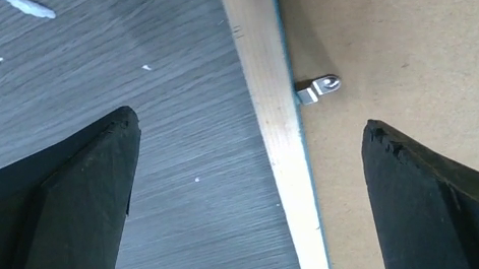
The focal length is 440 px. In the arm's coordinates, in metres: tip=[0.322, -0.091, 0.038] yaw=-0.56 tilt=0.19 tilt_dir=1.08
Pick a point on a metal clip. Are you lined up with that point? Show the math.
Metal clip: pixel (324, 84)
Spot straight below the gripper: (251, 101)
Gap right in the image ≈ 0.028 m
Gap up in the image ≈ -0.003 m
Image right, in the arm's axes = (cos(yaw), sin(yaw)) = (cos(-0.56), sin(-0.56)) = (0.847, -0.531)
Image up, in the arm's axes = (-sin(yaw), cos(yaw)) = (0.531, 0.847)
Move = gap right · image right + gap up · image up = 0.028 · (0.847, -0.531) + (-0.003) · (0.531, 0.847) = (0.022, -0.017) m
Goal = tip + move = (0.322, -0.091) + (0.022, -0.017) = (0.344, -0.108) m
Length of the move = √(0.022² + (-0.017)²) = 0.028 m
Lined up (within 0.02 m)? 0.028 ≥ 0.02, so no
